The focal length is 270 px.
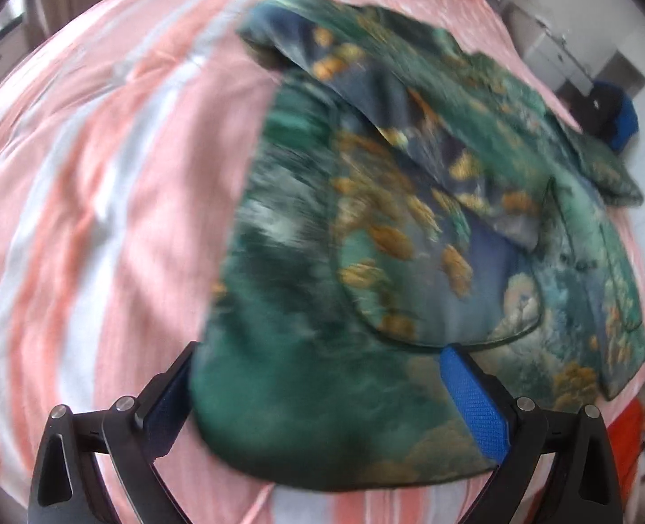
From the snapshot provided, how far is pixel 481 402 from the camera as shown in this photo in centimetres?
7.1

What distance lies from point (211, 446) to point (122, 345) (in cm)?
5.4

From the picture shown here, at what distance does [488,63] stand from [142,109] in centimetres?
50.0

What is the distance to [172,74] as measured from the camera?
15.8cm

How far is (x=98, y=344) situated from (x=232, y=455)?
0.070 m

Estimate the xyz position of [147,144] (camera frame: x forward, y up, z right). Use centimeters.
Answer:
(12.2, 6.8, -9.9)

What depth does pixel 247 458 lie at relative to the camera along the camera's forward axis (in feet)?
0.269

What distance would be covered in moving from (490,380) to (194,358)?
10.7cm

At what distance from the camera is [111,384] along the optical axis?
0.076m

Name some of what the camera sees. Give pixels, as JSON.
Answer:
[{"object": "striped sheet", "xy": [80, 203]}, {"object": "shirt", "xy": [371, 247]}, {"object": "sleeve", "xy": [371, 87]}]

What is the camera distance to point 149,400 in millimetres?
64

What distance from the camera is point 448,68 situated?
23.6 cm

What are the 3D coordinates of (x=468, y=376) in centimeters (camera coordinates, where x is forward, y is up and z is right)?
(8.2, -4.1, 5.3)

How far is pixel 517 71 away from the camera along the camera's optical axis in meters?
0.502

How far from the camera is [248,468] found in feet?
0.267
